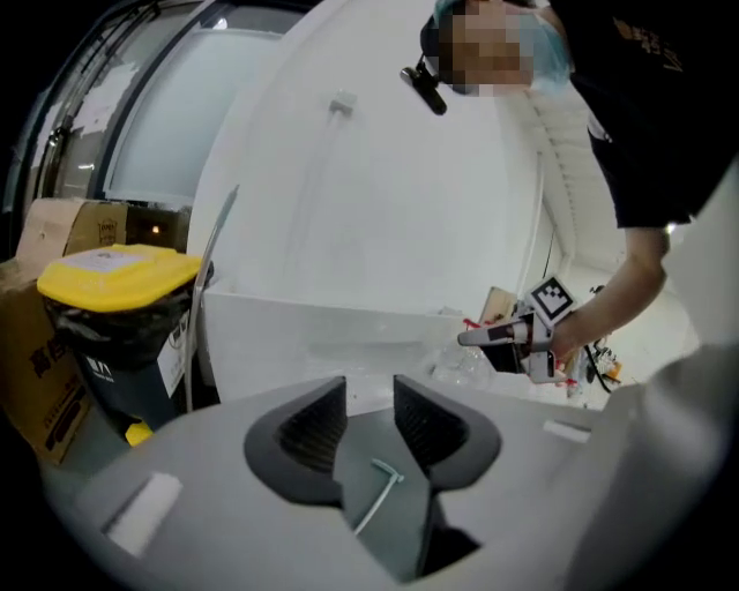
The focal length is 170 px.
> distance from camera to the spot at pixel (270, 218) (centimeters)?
49.5 centimeters from the camera.
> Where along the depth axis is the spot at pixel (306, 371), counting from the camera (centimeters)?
Roughly 50.1 centimeters.
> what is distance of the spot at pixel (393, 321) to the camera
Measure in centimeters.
It's about 56.2 centimeters away.
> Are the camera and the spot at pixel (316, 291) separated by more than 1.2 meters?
no
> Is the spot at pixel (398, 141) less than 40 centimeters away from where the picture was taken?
no
